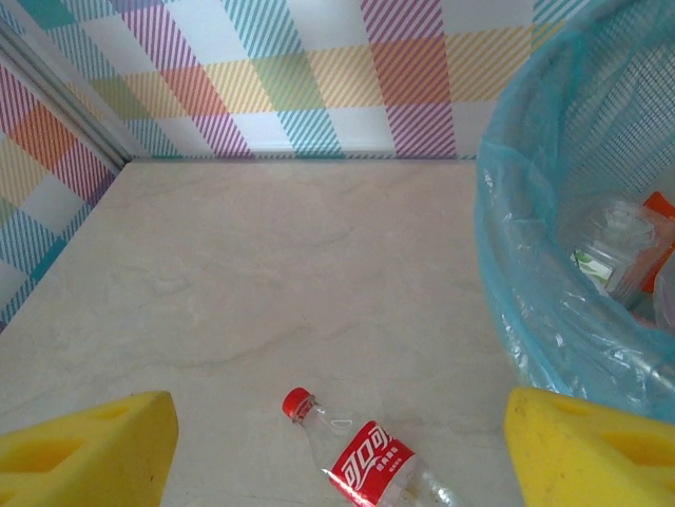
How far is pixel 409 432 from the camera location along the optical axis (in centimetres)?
39.2

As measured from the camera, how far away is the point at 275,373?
0.471m

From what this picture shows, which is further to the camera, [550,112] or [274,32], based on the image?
[274,32]

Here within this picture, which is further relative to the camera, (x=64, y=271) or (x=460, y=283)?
(x=64, y=271)

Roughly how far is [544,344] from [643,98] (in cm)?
18.9

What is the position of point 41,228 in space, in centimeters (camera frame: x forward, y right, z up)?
(76.0, -53.9, 4.9)

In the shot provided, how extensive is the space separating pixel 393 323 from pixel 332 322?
72 millimetres

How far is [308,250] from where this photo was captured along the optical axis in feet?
1.829

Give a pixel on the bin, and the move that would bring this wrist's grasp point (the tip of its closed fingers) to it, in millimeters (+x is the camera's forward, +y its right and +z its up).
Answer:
[548, 275], offset (65, 81, 27)

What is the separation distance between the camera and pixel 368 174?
0.602 m

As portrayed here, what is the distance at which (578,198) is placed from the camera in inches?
11.12

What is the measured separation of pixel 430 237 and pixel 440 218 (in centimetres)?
3.0

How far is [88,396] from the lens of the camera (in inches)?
21.10

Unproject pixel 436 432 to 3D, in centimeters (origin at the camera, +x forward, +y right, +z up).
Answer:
(38.5, 9.7, -16.6)

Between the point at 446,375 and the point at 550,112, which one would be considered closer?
the point at 550,112

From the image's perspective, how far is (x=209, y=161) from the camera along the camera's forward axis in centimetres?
76.9

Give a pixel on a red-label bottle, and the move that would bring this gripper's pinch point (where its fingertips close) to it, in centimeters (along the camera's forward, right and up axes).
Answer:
(369, 465), offset (24.0, 2.8, -13.4)

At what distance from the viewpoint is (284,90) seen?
0.589 metres

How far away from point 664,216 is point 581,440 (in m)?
0.290
